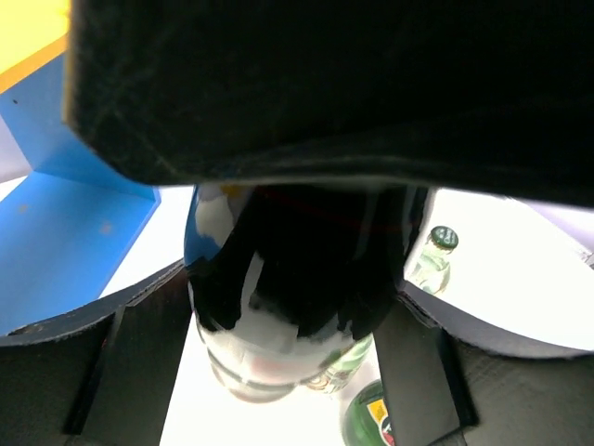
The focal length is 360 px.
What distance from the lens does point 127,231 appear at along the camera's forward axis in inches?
19.66

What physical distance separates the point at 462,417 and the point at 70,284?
48.5 centimetres

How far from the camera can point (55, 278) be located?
1.453 ft

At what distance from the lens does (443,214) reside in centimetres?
60.4

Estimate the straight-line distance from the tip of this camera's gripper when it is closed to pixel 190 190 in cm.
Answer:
45.4

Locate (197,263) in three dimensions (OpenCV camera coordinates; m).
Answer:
(-0.027, 0.010, 0.098)

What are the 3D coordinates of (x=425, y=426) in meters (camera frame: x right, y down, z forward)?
(0.030, 0.047, 0.084)

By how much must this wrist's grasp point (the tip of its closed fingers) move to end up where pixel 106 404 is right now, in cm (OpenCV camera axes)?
(-3.7, 2.3, -6.8)

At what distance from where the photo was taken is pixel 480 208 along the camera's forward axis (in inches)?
24.55

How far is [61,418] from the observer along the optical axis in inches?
2.68

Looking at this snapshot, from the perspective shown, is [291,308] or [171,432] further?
[171,432]

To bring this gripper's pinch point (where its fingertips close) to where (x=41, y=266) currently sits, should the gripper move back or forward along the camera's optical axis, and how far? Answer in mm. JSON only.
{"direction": "forward", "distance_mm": 302}

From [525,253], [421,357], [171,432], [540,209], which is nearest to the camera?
[421,357]

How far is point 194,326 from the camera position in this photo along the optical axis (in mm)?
432

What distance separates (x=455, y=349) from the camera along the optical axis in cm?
6.8

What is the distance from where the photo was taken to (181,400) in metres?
0.38

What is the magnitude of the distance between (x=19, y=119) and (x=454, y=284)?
0.63 meters

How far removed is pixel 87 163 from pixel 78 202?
5.8cm

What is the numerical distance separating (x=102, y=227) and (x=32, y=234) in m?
0.09

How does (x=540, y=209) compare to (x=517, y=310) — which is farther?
(x=540, y=209)

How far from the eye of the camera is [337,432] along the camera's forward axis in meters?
0.38

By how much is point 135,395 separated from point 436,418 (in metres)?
0.07

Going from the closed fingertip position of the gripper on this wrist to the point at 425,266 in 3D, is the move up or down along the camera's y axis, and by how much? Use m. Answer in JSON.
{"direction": "down", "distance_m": 0.022}

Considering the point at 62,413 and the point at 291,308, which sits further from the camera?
the point at 291,308

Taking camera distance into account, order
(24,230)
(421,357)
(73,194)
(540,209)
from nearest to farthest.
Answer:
(421,357)
(24,230)
(73,194)
(540,209)

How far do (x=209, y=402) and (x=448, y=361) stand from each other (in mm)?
369

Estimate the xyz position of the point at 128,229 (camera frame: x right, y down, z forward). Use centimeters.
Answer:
(-23.2, 0.5, 50.2)
